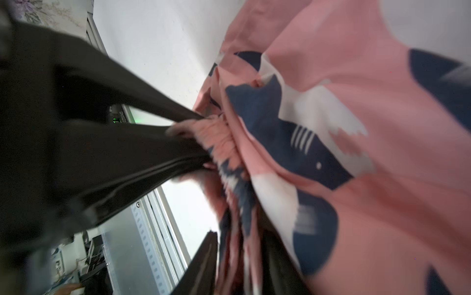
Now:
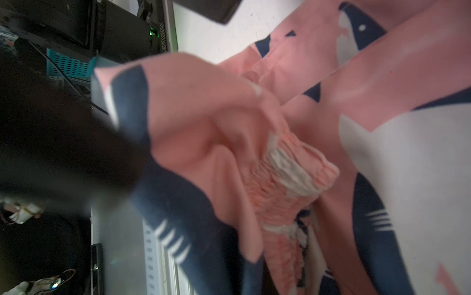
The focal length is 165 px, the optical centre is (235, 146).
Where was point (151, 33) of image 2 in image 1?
[115, 121]
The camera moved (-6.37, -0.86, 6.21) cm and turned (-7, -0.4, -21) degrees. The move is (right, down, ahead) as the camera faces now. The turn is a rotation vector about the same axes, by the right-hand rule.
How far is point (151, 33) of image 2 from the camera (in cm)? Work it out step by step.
Same point in image 1: (115, 121)
Lens distortion: small, but non-square pixels can throw off triangulation
Depth ≈ 22.1 cm
